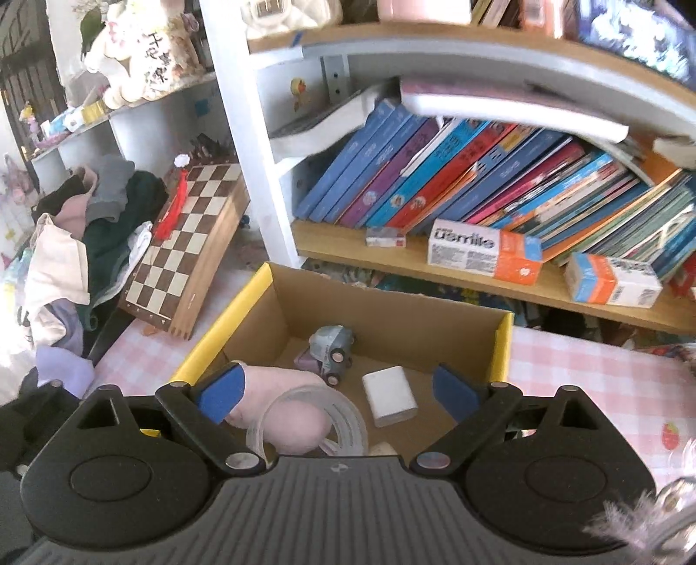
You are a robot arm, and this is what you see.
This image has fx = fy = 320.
- How far away does the pink-checked worktop at (587,373) sit from the point where this was shot in centimetres?
= 29.4
